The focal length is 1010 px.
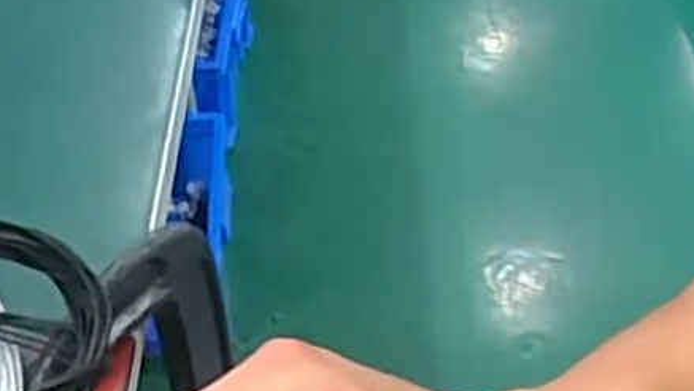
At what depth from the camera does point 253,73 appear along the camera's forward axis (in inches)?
67.99

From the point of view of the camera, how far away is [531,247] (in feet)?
5.243

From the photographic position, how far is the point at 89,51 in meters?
0.518

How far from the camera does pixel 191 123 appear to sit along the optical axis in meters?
1.440

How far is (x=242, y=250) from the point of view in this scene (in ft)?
4.609

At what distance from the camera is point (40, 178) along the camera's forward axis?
461 mm

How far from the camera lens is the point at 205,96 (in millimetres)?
1478

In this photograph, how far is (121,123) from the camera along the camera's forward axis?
1.577 ft

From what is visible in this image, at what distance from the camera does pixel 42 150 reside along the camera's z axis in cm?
47.4
